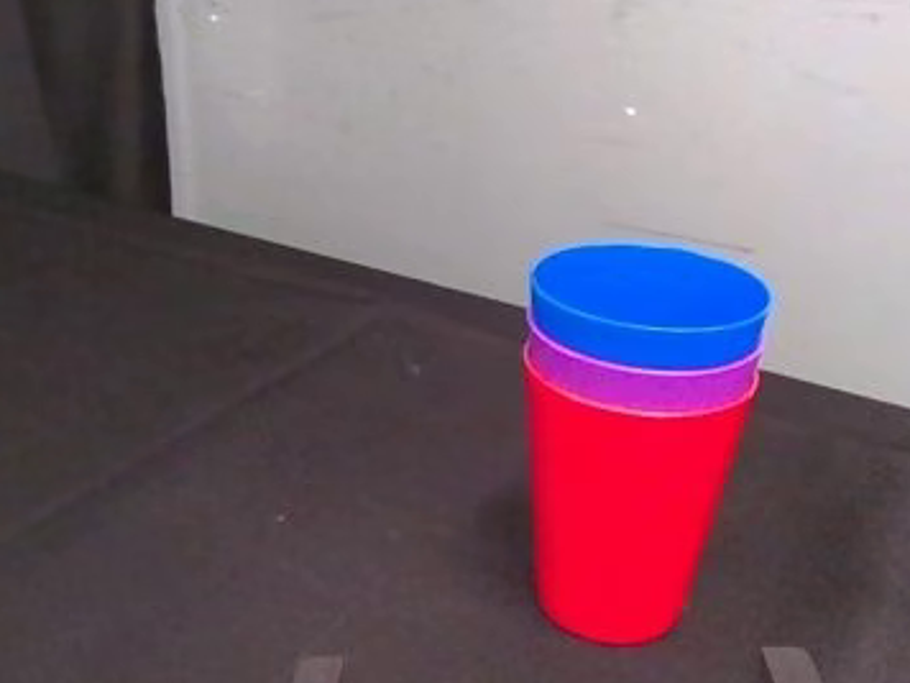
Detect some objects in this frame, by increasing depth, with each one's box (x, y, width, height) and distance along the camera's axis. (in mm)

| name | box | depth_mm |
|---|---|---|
| purple plastic cup | [524, 322, 238, 92] | 251 |
| red plastic cup | [524, 361, 233, 284] | 264 |
| blue plastic cup | [529, 243, 243, 128] | 291 |

